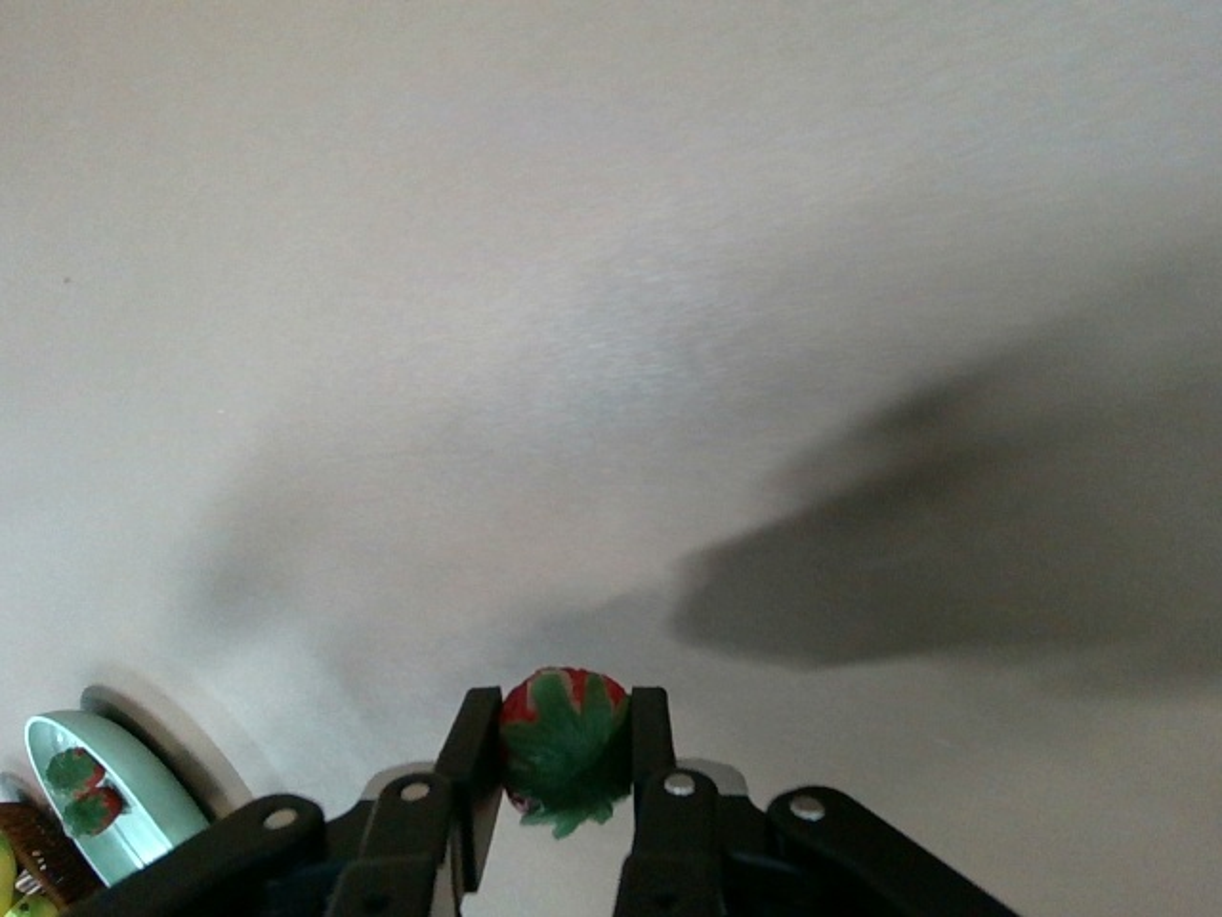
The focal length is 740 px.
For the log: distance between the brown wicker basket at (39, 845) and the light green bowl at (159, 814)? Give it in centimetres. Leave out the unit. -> 22.5
